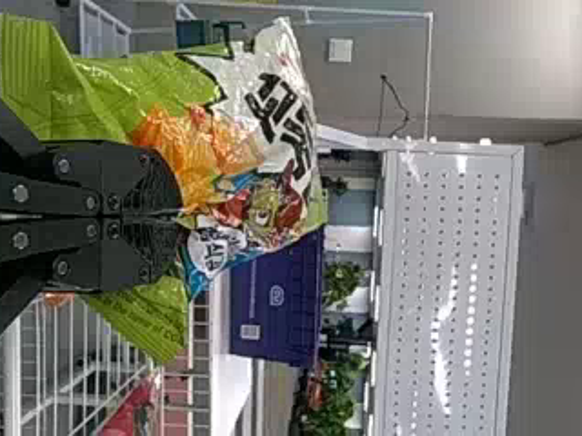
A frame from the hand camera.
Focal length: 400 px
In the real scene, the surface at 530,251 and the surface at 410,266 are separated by 2.82 meters, point to point.
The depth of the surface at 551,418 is 2.46 meters.
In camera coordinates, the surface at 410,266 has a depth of 0.56 meters.
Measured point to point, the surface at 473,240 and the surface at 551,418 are 2.72 meters apart.
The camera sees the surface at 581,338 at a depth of 2.22 meters.
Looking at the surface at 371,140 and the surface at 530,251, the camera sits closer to the surface at 371,140.
